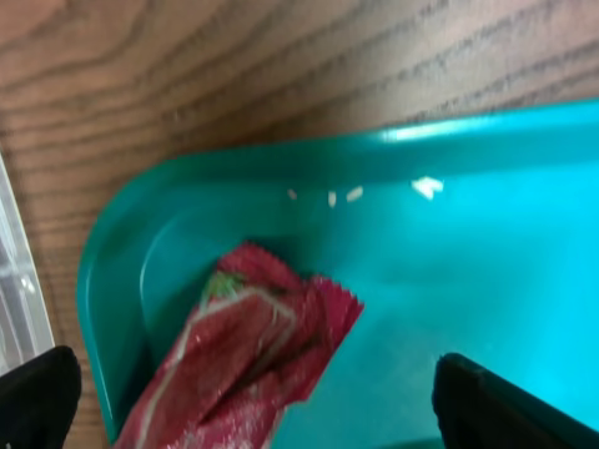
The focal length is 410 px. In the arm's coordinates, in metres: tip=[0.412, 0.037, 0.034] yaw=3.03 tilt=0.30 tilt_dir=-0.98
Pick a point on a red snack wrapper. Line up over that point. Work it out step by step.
Red snack wrapper: at (272, 319)
Spot straight below the gripper: (267, 331)
Offset right in the image ≈ 0.001 m
Offset up in the image ≈ 0.002 m
Image right, in the arm's axes = (cos(yaw), sin(yaw)) = (cos(3.03), sin(3.03)) = (-0.994, 0.111)
Image up, in the arm's axes = (-sin(yaw), cos(yaw)) = (-0.111, -0.994)
Move = offset right * image right + offset up * image up = 0.001 * (-0.994, 0.111) + 0.002 * (-0.111, -0.994) = (-0.001, -0.002) m
Goal = tip + move = (0.412, 0.037) + (-0.001, -0.002) = (0.411, 0.035) m
Length of the move = sqrt((-0.001)^2 + (-0.002)^2) = 0.002 m
Lined up before the move (within 0.02 m)? 0.002 < 0.02, so yes
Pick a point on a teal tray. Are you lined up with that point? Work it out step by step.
Teal tray: at (497, 266)
Spot straight below the gripper: (267, 331)
Offset right in the image ≈ 0.062 m
Offset up in the image ≈ 0.018 m
Image right, in the arm's axes = (cos(yaw), sin(yaw)) = (cos(3.03), sin(3.03)) = (-0.994, 0.111)
Image up, in the arm's axes = (-sin(yaw), cos(yaw)) = (-0.111, -0.994)
Move = offset right * image right + offset up * image up = 0.062 * (-0.994, 0.111) + 0.018 * (-0.111, -0.994) = (-0.064, -0.011) m
Goal = tip + move = (0.412, 0.037) + (-0.064, -0.011) = (0.348, 0.026) m
Length of the move = sqrt((-0.064)^2 + (-0.011)^2) = 0.065 m
Lined up (within 0.02 m)? 0.065 >= 0.02, so no
